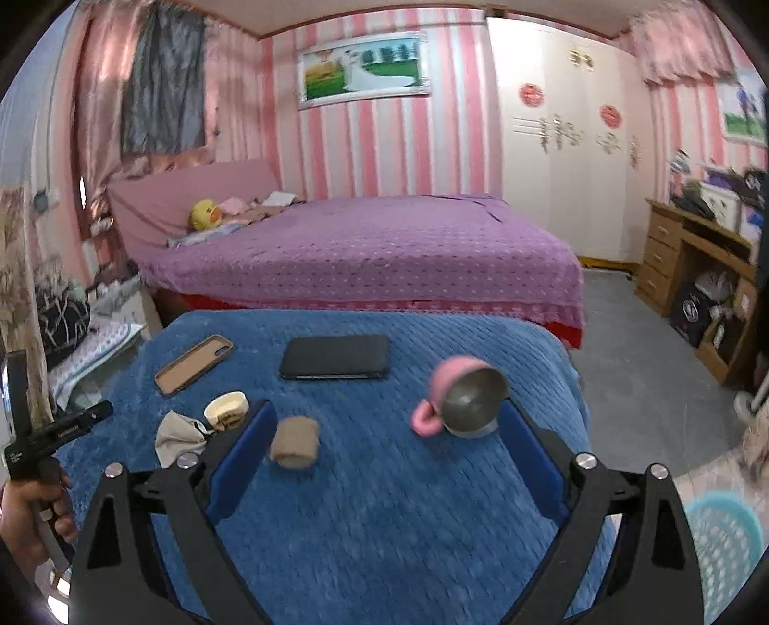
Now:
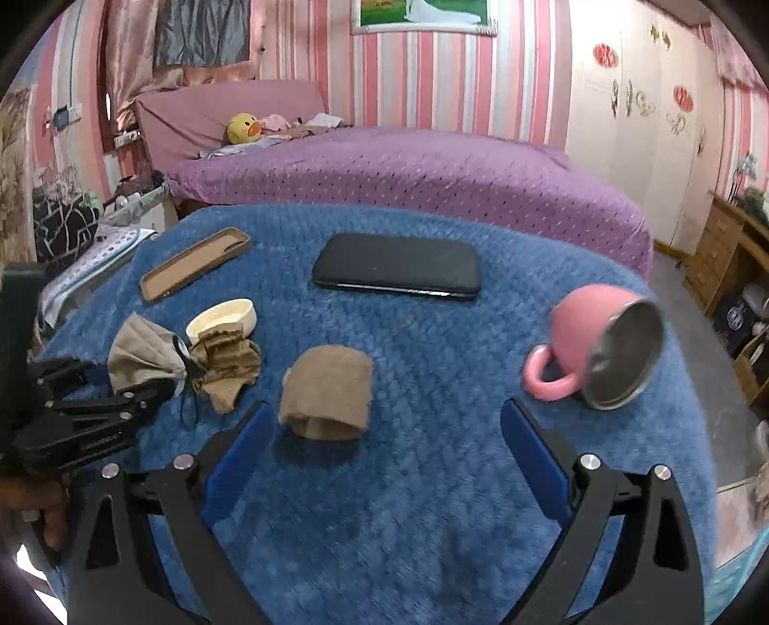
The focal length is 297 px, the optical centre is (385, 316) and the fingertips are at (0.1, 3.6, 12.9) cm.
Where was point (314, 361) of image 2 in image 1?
[286, 426]
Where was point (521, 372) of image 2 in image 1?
[411, 420]
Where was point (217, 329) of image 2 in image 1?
[228, 413]
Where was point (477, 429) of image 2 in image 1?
[381, 455]
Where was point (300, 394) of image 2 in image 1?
[280, 443]
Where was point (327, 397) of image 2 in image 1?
[294, 442]
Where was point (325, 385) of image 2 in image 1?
[293, 436]
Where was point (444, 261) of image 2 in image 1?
[364, 351]
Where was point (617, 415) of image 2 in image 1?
[483, 440]
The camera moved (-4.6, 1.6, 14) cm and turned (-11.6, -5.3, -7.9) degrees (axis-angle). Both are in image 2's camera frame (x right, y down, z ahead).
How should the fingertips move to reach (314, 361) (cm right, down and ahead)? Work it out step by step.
Same point in image 1: (286, 426)
Lens distortion: too large to triangulate
Estimated depth ~ 16.9 cm
Right of the camera = (x - centre x) * depth / focal length = (314 - 385) * 16.9 / 297 = -4.0 cm
Down from the camera = (y - centre y) * depth / focal length = (361 - 316) * 16.9 / 297 = 2.6 cm
Offset = (right, down, depth) - fingertips = (-4.0, 2.6, 16.9) - (0.1, 3.6, 12.9) = (-4.1, -1.0, 4.0) cm
Would the fingertips close on that exact spot? no
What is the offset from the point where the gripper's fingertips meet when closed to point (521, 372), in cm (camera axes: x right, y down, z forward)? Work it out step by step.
Same point in image 1: (411, 420)
Lens distortion: too large to triangulate
Estimated depth ~ 18.6 cm
Right of the camera ~ 9.4 cm
Down from the camera ~ 3.9 cm
Offset = (right, down, depth) - fingertips = (9.4, 3.9, 18.6) - (0.1, 3.6, 12.9) = (9.3, 0.3, 5.7) cm
Would the fingertips close on that exact spot? no
